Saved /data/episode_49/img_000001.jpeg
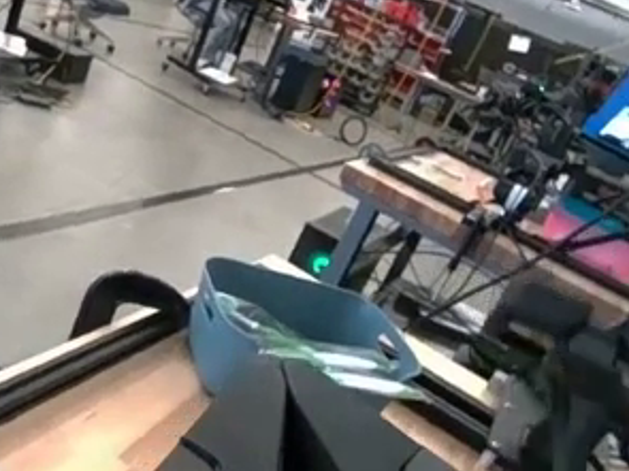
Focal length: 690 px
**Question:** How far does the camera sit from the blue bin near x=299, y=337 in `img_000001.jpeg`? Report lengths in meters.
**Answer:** 0.68

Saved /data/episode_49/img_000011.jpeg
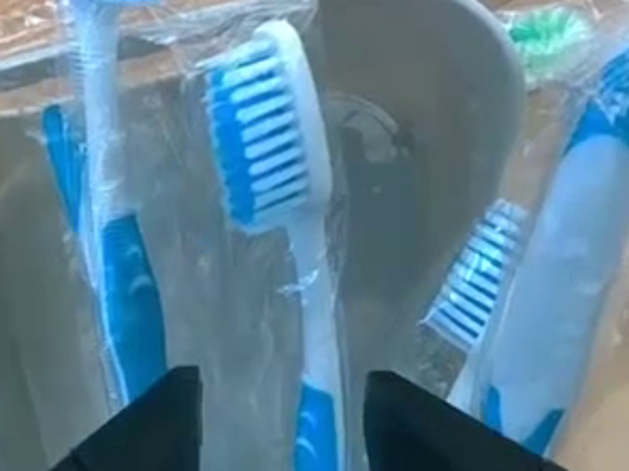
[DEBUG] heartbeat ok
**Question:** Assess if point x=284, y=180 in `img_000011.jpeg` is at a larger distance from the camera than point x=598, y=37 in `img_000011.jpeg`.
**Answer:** no

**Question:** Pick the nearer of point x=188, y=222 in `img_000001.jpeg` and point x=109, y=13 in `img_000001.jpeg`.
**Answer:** point x=188, y=222 in `img_000001.jpeg`

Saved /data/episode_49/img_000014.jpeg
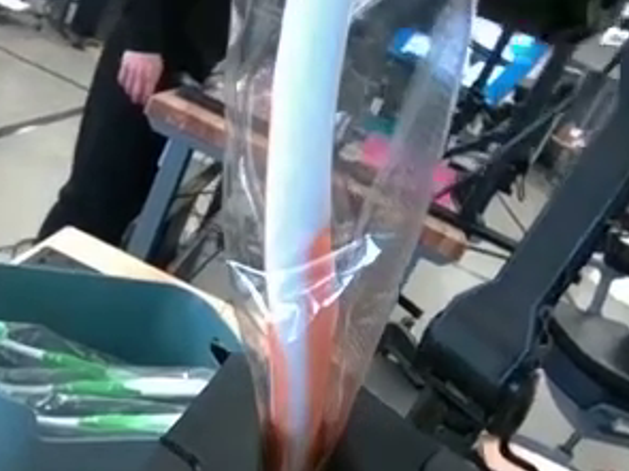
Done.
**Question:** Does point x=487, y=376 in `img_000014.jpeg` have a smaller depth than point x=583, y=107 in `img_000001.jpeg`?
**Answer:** yes

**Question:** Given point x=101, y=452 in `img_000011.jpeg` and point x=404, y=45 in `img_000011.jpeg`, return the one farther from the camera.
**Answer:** point x=404, y=45 in `img_000011.jpeg`

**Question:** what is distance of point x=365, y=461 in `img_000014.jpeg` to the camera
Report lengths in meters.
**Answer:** 0.07

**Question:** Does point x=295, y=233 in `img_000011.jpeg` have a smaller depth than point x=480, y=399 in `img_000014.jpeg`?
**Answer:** yes

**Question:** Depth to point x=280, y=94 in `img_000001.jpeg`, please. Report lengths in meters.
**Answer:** 5.66

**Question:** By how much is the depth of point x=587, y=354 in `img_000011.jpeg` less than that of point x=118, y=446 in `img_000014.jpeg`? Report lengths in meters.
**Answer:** 0.27

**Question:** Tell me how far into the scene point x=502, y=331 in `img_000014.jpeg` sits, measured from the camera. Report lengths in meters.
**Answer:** 0.54

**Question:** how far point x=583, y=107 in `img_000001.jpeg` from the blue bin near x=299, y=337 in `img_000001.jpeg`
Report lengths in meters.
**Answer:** 2.15

